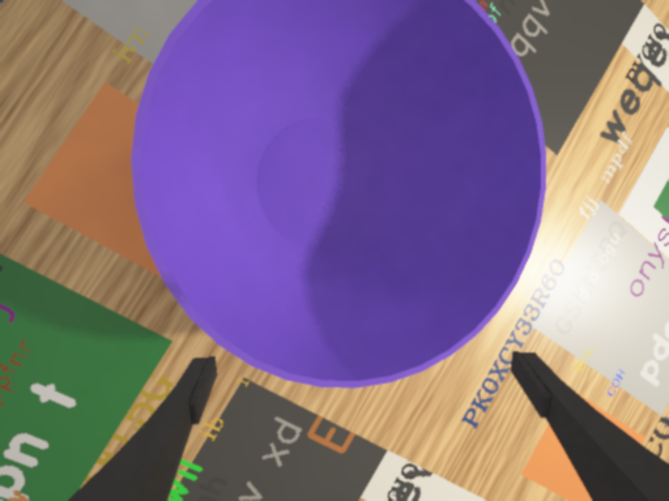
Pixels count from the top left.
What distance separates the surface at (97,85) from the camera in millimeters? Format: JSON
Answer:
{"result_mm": 223}
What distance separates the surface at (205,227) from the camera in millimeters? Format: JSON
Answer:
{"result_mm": 220}
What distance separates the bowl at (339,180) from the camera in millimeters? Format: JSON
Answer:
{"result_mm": 258}
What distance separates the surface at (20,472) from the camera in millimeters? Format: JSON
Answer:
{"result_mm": 228}
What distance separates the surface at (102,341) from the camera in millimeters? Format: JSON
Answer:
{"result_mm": 233}
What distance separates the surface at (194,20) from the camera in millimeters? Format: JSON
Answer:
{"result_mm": 167}
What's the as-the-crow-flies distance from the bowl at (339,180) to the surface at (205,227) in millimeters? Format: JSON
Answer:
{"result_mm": 78}
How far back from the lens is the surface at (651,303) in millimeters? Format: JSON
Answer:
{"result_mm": 340}
